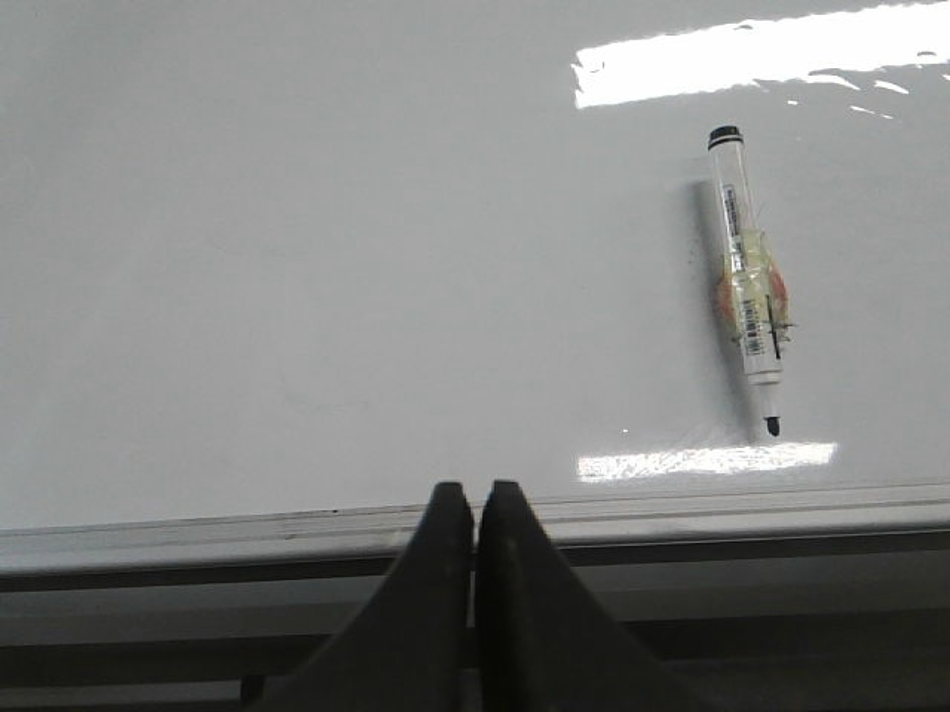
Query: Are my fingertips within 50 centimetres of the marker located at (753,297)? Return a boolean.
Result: true
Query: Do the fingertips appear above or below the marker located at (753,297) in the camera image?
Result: below
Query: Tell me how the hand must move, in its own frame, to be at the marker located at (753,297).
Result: 12.0 centimetres to the right; 2.5 centimetres down; 19.4 centimetres forward
